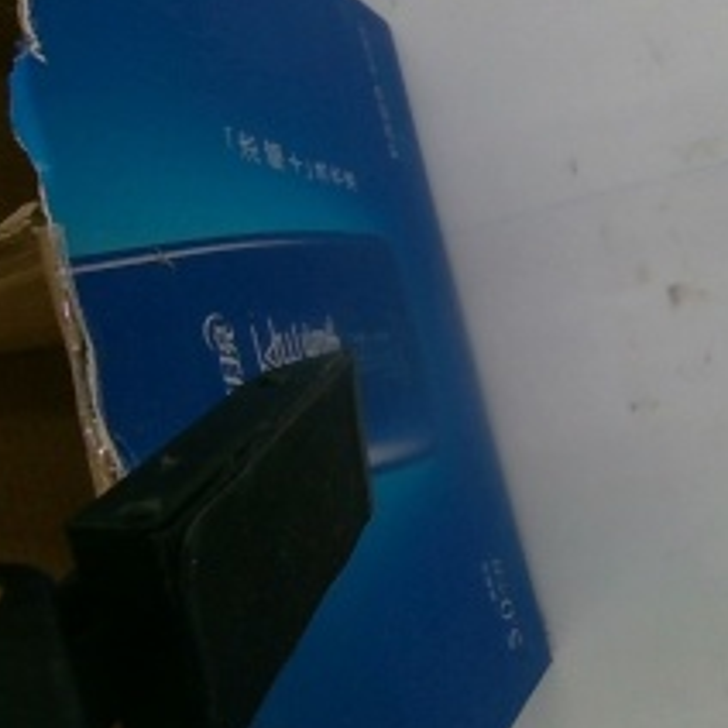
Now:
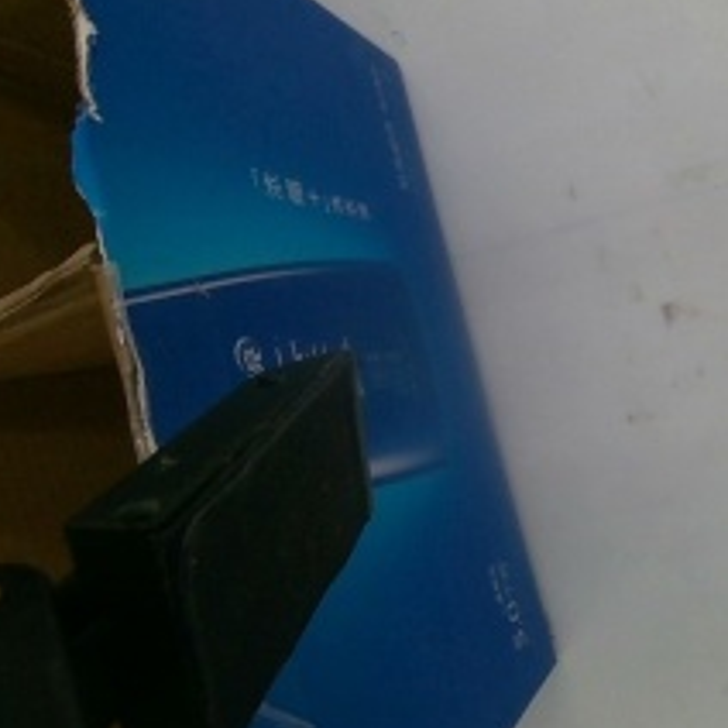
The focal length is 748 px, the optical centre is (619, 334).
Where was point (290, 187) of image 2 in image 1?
[268, 149]
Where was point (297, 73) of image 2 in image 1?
[277, 27]
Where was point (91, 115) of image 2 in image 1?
[32, 54]
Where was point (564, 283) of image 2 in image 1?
[564, 262]
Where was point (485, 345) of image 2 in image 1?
[479, 327]
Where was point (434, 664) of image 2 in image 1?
[423, 669]
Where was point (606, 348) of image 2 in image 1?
[607, 332]
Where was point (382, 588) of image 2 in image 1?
[368, 589]
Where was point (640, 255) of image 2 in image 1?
[645, 234]
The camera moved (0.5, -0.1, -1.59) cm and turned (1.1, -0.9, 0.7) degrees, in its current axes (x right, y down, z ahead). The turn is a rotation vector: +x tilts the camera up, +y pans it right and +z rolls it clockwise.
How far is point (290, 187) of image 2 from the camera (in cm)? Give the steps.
Same point in image 1: (268, 149)
Lens distortion: small
With the camera's turn undone = (268, 149) rotated by (-1.1, 0.9, -0.7) degrees = (282, 170)
Shift in y = 170 - 187 = -17 px
Pixels from centre = 170 - 334 = -164 px
Depth = (focal length × move down - pixels from centre × move ahead) / shift = (748 × (-0.1) - (-164) × (-1.59)) / (-17) = (-74.8 - 260.76) / (-17) = -335.56 / (-17) = 19.7 cm
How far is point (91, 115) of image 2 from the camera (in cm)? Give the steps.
Same point in image 1: (32, 54)
Lens distortion: small
With the camera's turn undone = (32, 54) rotated by (-1.1, 0.9, -0.7) degrees = (51, 80)
Shift in x = 51 - 91 = -40 px
Pixels from centre = 51 - 619 = -568 px
Depth = (focal length × move right - pixels from centre × move ahead) / shift = (748 × 0.5 - (-568) × (-1.59)) / (-40) = (374 - 903.12) / (-40) = -529.12 / (-40) = 13.2 cm
